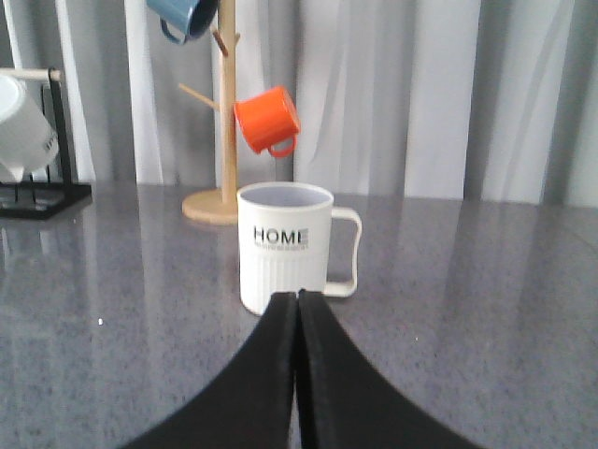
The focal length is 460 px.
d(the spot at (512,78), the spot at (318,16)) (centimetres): 30.1
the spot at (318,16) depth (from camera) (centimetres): 67.8
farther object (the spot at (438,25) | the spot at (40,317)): spot at (438,25)
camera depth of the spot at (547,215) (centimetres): 69.3
